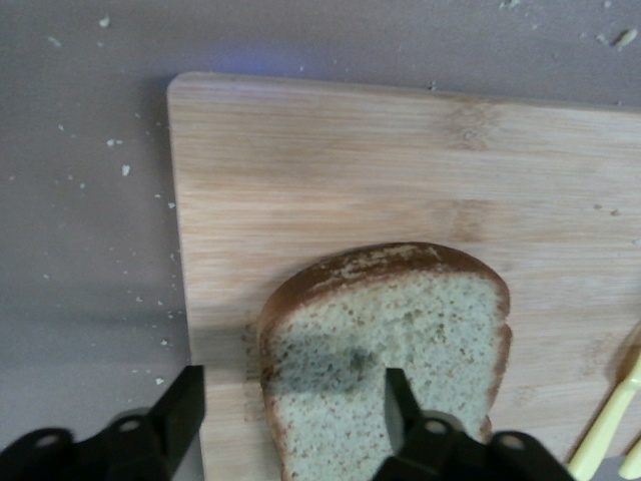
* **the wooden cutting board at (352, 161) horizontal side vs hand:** Right
